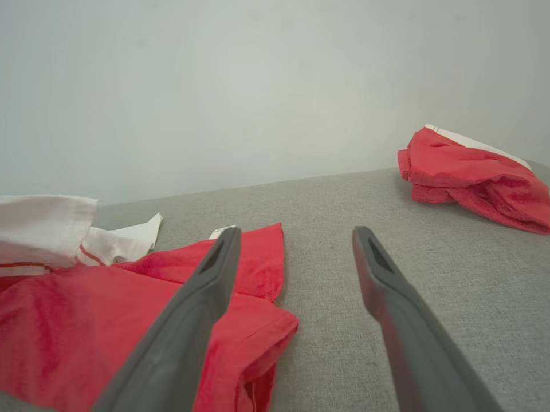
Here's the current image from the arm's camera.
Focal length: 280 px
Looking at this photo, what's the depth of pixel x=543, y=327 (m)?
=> The camera is 0.158m from pixel x=543, y=327.
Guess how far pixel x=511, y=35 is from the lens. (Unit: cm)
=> Pixel x=511, y=35 sits about 41.3cm away.
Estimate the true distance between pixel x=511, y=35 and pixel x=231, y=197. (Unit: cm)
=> Approximately 53.2cm.
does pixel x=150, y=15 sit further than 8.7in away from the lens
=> yes
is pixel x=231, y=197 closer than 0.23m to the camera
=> no
